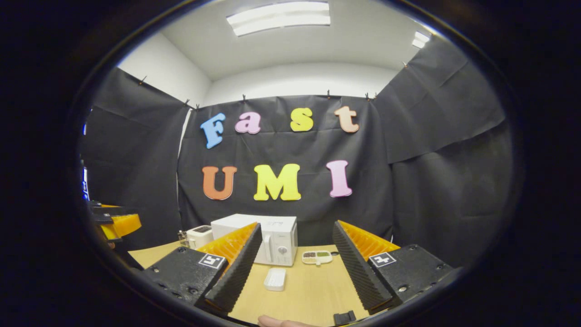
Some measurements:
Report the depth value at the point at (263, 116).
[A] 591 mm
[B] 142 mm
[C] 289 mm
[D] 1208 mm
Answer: D
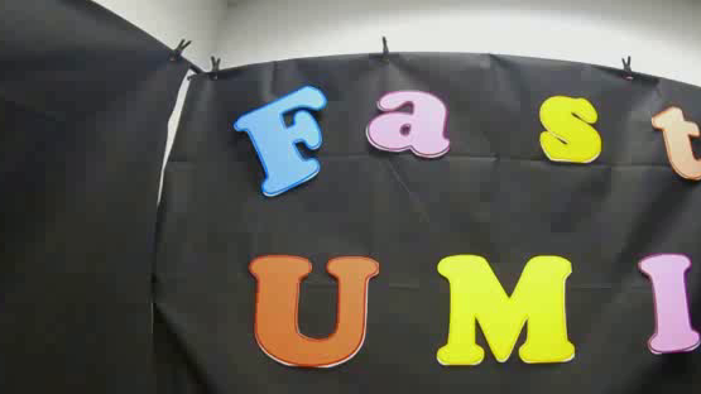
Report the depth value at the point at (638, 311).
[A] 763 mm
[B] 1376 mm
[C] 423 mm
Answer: A
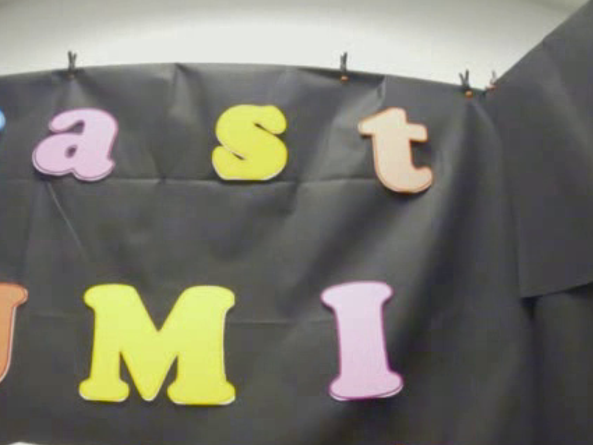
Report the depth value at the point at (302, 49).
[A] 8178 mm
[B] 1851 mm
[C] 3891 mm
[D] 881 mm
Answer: B
